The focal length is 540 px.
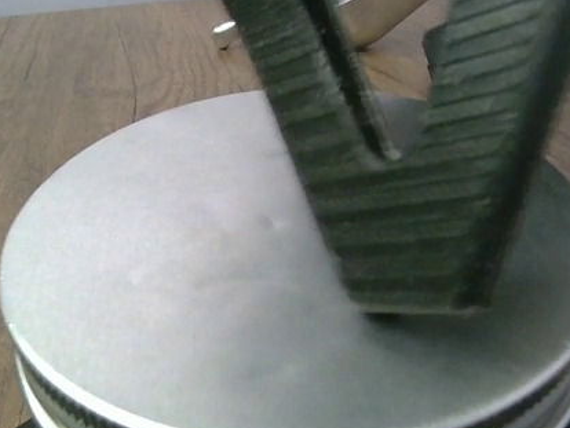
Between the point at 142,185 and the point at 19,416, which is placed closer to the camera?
the point at 142,185

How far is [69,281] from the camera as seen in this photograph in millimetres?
64

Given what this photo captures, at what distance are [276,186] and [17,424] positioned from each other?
0.094 meters

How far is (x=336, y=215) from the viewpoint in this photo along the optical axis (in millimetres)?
59

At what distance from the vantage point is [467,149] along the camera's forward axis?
0.161 feet

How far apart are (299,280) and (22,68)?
0.358m

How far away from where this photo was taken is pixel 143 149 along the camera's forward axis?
8.9 centimetres

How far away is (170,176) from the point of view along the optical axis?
0.082 metres

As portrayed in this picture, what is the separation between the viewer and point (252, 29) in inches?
2.54

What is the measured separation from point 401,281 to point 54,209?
0.163 ft

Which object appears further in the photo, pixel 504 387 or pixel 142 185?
pixel 142 185

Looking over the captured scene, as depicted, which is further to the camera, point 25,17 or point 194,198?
point 25,17

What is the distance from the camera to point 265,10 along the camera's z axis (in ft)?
0.207

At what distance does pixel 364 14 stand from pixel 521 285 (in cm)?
30.3

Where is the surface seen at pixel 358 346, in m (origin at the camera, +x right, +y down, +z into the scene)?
(0.008, 0.014, 0.055)

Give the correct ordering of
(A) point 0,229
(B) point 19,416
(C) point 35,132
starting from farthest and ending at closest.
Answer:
(C) point 35,132, (A) point 0,229, (B) point 19,416

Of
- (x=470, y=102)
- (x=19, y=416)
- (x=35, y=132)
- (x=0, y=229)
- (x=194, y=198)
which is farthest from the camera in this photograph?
(x=35, y=132)

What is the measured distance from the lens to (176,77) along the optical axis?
329 millimetres

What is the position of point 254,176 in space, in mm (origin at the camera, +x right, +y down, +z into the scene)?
(-5, -6, 82)

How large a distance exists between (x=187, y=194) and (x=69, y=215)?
0.054ft

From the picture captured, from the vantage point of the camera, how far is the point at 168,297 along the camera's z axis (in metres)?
0.061

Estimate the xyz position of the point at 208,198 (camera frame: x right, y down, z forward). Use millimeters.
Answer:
(-11, -2, 78)

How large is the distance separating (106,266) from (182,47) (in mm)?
343
